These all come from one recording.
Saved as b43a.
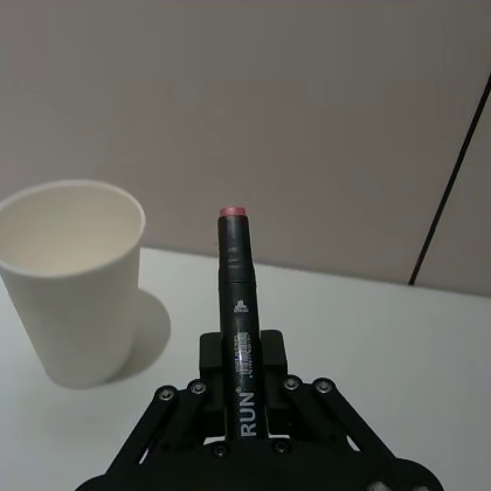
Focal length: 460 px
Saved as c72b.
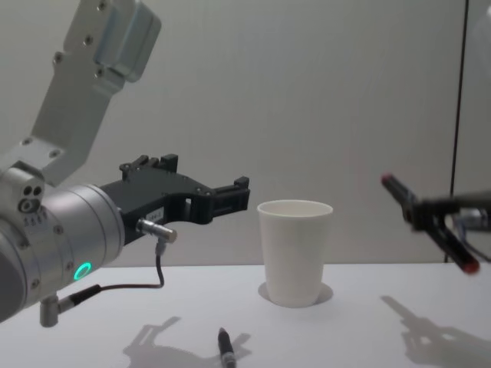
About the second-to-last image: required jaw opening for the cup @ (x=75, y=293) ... 7.8cm.
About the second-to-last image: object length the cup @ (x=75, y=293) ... 12.5cm.
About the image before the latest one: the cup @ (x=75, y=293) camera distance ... 23.7cm.
